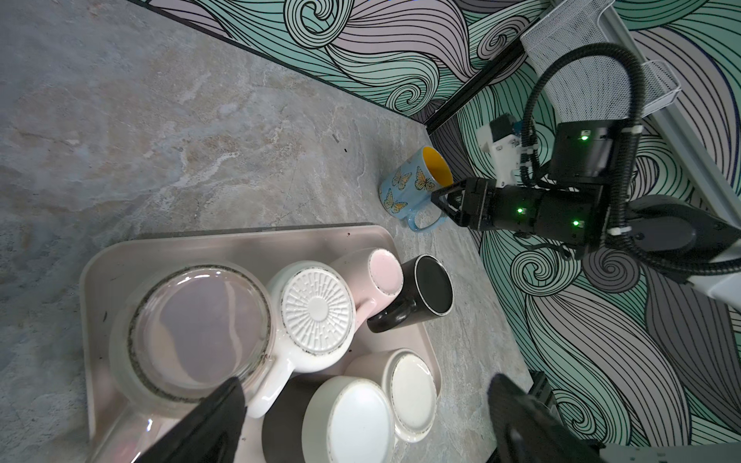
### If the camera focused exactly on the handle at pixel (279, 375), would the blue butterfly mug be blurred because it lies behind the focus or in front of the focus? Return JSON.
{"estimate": "behind the focus"}

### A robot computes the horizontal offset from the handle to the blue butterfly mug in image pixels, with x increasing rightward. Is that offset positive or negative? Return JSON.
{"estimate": "positive"}

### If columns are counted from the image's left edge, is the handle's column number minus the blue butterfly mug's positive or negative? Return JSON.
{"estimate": "negative"}

